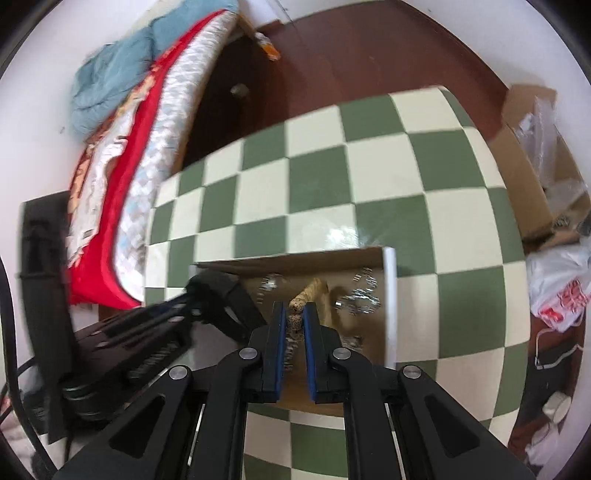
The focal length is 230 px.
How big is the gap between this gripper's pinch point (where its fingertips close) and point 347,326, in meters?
0.10

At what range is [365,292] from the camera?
0.20 m

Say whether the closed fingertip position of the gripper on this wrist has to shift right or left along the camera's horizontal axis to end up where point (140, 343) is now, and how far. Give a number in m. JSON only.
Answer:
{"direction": "left", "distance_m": 0.079}

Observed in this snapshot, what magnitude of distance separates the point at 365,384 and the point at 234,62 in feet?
6.55

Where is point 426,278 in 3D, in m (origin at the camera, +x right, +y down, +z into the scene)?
(0.121, 0.025, 0.183)

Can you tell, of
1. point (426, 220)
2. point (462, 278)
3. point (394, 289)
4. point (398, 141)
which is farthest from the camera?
point (398, 141)

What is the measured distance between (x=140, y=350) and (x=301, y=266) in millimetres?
149

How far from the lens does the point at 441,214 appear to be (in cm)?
18.6

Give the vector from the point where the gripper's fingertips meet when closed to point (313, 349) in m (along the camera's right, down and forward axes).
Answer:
(0.006, 0.001, -0.048)

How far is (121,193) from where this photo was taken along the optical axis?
16.82 inches

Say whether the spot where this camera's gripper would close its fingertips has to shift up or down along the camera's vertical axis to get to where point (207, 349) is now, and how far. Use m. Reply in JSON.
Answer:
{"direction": "down", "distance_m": 0.065}

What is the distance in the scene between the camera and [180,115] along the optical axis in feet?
1.75

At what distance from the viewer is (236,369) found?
0.07 m

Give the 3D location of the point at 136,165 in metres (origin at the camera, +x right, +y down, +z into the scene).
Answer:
(-0.413, -0.223, 0.461)

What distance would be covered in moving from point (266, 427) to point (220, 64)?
2194mm

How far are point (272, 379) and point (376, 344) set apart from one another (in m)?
0.15

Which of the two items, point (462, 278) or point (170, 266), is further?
point (170, 266)

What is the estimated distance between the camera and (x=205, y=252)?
11.96 inches

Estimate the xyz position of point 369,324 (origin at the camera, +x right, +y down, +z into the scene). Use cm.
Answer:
(7.0, 6.8, 19.6)

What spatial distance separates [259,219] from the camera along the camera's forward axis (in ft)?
0.90

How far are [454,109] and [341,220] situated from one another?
215mm

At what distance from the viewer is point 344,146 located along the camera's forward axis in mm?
244

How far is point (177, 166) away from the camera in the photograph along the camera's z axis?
54.1 centimetres

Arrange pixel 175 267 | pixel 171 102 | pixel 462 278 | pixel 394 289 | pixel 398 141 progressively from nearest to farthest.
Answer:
pixel 394 289
pixel 462 278
pixel 398 141
pixel 175 267
pixel 171 102

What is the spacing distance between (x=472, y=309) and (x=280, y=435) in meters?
0.25

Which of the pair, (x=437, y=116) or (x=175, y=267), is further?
(x=175, y=267)

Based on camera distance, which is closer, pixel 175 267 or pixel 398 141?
pixel 398 141
